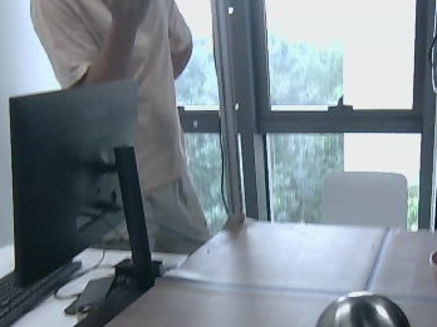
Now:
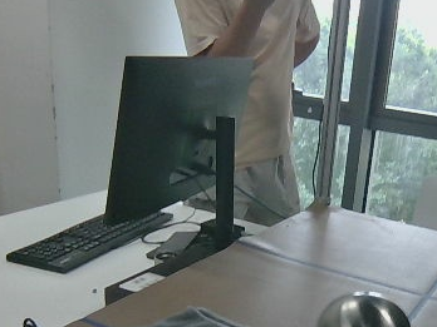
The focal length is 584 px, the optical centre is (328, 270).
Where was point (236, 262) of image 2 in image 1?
[167, 299]
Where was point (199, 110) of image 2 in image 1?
[93, 144]
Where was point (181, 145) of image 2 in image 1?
[82, 185]
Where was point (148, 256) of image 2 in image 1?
[68, 312]
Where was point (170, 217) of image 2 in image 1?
[79, 265]
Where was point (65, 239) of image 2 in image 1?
out of view
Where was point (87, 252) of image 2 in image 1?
out of view
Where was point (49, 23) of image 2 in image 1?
out of view
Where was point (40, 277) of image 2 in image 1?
out of view
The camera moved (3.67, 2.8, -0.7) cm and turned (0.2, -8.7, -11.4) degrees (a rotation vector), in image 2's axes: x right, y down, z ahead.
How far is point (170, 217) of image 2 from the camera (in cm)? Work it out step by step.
Match in image 1: (79, 265)
Lens distortion: small
Without the rotation = (79, 265) rotated by (-0.2, 8.7, 11.4) degrees = (183, 229)
Disparity in x = 183 − 170 = 13 px
Pixels from centre = 183 − 328 = -145 px
Depth = (focal length × move right − pixels from centre × move ahead) / disparity = (584 × 3.67 − (-145) × (-0.7)) / 13 = (2143.28 − 101.5) / 13 = 2041.78 / 13 = 157.1 cm
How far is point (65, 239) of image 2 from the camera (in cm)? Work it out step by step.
Match in image 1: out of view, so can't triangulate
Depth by eye ≈ 132.1 cm
